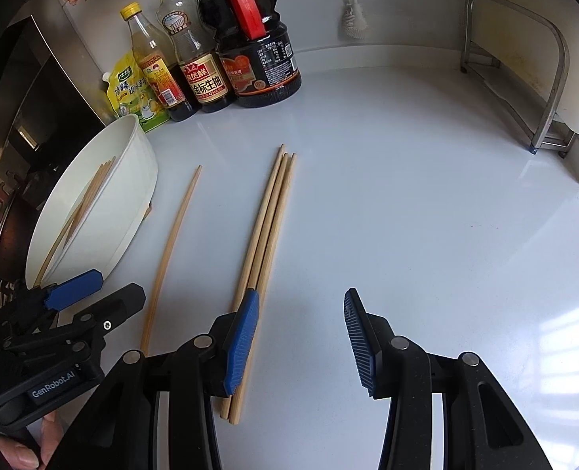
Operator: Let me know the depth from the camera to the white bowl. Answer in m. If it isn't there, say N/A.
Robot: Approx. 0.202m.
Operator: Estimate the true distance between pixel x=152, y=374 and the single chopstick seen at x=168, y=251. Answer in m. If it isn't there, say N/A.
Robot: Approx. 0.176m.
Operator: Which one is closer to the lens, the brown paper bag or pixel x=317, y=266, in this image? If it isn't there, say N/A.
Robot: N/A
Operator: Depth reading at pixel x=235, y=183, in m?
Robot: Approx. 0.242m.
